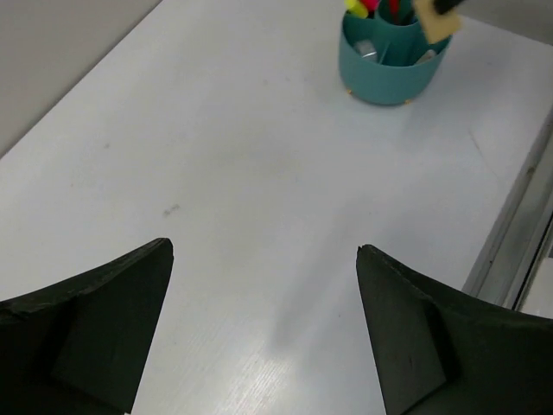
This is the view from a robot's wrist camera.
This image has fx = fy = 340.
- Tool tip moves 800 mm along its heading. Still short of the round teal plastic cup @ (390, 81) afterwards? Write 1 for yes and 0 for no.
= 0
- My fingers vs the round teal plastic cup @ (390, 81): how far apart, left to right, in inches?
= right 6.2
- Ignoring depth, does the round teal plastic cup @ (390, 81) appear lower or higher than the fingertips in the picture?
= higher
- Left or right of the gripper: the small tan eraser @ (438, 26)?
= right
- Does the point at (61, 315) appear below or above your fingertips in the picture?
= below
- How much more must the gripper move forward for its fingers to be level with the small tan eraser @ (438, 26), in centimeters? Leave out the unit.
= 16.0
